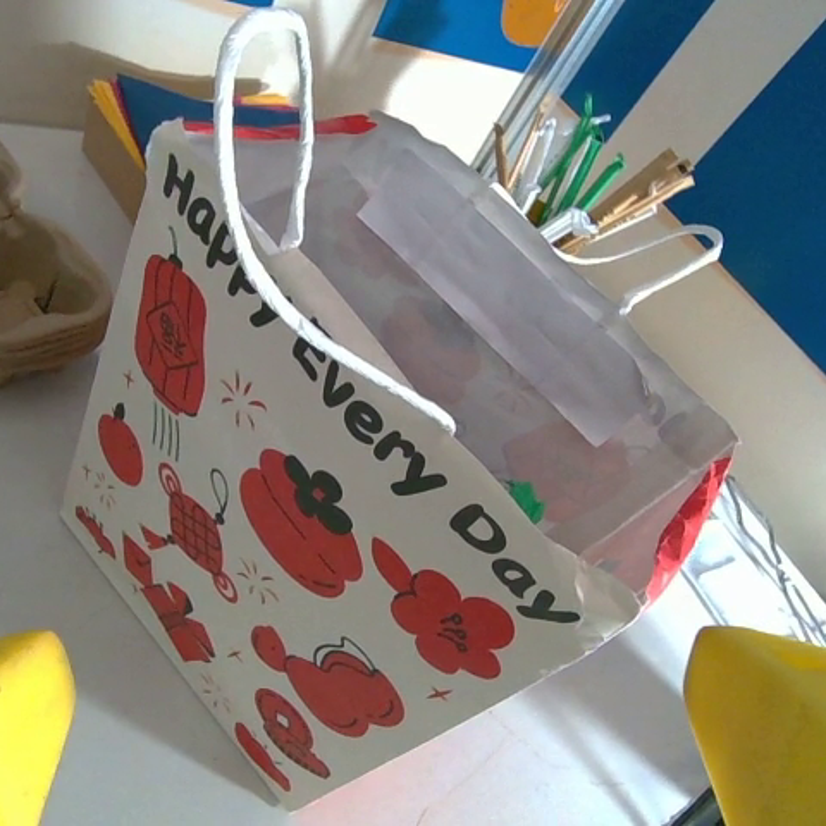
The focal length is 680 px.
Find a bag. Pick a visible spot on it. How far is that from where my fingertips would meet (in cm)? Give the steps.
Where the fingertips would meet: pixel (376, 663), depth ≈ 9.4 cm
Bag: pixel (332, 568), depth ≈ 23.1 cm
Ahead = object depth - fingertip depth = 23.1 - 9.4 = 13.7 cm
Right of the fingertips ≈ -1.3 cm
Down from the fingertips ≈ 1.9 cm
Distance = √(ahead² + right² + down²) = √(13.7² + (-1.3)² + 1.9²) = 13.9 cm
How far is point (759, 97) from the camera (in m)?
0.699
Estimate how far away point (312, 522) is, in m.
0.229
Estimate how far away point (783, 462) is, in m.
0.724
